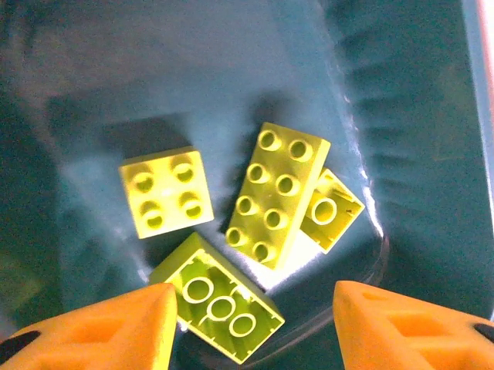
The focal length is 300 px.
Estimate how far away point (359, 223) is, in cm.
17.9
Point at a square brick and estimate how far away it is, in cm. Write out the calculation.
Location: (164, 190)
Opposite edges: (128, 202), (206, 181)
Size in pixels = sqrt((206 - 128)**2 + (202 - 181)**2) = 81 px
Actual size ~ 3.2 cm
Distance = focal length * actual size / size in pixels = 300 * 3.2 / 81 = 11.9 cm
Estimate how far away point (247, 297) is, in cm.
15.2
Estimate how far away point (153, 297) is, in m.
0.079
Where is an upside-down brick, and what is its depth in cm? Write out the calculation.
Location: (220, 309)
Opposite edges: (167, 257), (261, 345)
Size in pixels = sqrt((261 - 167)**2 + (345 - 257)**2) = 129 px
Actual size ~ 6.6 cm
Distance = focal length * actual size / size in pixels = 300 * 6.6 / 129 = 15.3 cm
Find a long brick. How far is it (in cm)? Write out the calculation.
Location: (278, 195)
Opposite edges: (253, 259), (297, 131)
Size in pixels = sqrt((297 - 253)**2 + (259 - 131)**2) = 135 px
Actual size ~ 6.0 cm
Distance = focal length * actual size / size in pixels = 300 * 6.0 / 135 = 13.3 cm
